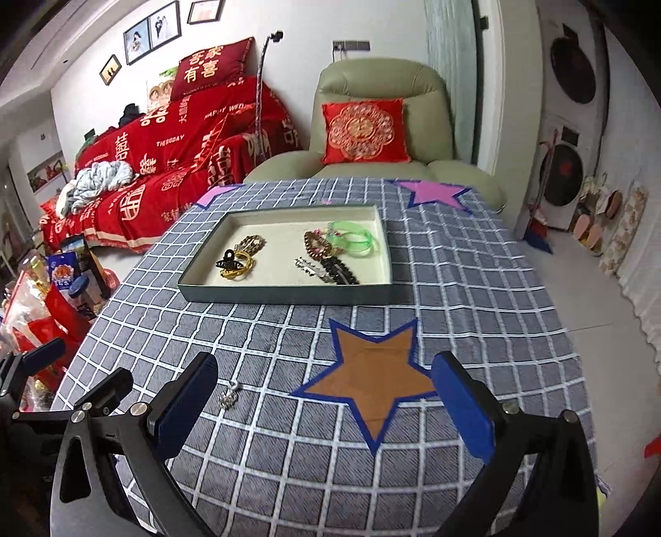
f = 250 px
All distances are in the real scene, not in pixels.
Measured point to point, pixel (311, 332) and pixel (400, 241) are 8.8 inches apart.
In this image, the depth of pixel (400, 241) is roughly 16.0 inches.
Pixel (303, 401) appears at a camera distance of 9.0 inches.
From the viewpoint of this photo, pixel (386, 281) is 12.4 inches away.
